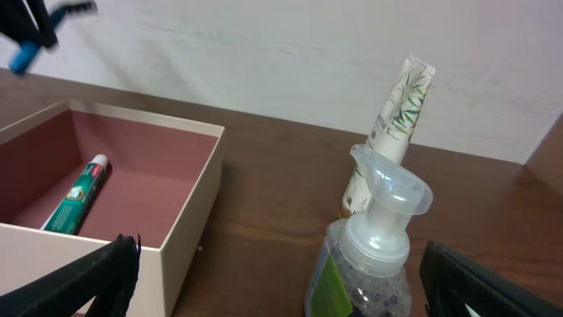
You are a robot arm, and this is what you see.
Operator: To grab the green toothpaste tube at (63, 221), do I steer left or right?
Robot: left
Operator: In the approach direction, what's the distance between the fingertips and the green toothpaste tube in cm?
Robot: 15.2 cm
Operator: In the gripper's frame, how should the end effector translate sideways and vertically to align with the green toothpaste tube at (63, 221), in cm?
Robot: 21.2 cm to the left, then 10.1 cm down
